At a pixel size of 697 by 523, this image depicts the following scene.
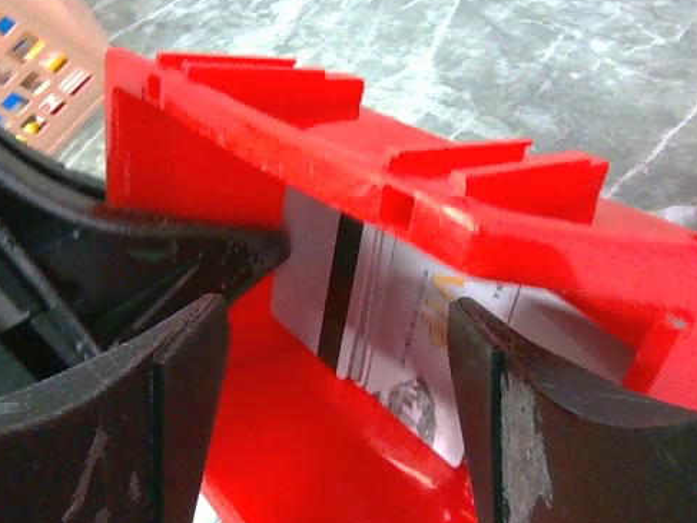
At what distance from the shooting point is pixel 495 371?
0.097m

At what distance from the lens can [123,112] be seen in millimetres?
168

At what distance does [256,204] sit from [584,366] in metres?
0.127

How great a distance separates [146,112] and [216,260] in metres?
0.057

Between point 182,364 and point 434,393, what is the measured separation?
3.93 inches

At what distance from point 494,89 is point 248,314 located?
0.173 metres

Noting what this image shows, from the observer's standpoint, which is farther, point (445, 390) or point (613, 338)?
point (445, 390)

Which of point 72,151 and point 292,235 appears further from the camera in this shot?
point 72,151

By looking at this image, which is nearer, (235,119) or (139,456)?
(139,456)

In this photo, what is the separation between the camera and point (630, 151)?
0.253 m

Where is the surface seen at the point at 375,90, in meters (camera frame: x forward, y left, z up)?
(0.322, -0.016, 0.099)

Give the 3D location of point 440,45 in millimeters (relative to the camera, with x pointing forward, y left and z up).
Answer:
(313, -52, 123)

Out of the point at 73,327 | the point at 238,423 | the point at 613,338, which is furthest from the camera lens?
the point at 238,423

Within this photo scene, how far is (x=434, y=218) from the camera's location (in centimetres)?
8.9

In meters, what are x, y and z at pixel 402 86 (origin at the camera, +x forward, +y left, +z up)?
(0.315, -0.031, 0.099)

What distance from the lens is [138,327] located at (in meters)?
0.189

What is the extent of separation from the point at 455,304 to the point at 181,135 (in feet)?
0.348

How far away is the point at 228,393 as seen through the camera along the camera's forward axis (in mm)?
206

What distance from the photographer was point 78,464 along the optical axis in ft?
0.235

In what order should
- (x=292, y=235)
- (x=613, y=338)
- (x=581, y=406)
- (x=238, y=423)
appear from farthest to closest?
1. (x=292, y=235)
2. (x=238, y=423)
3. (x=613, y=338)
4. (x=581, y=406)

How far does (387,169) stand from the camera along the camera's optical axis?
0.103 metres

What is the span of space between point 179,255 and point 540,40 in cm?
21.6

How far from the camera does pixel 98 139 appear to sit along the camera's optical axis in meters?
0.415
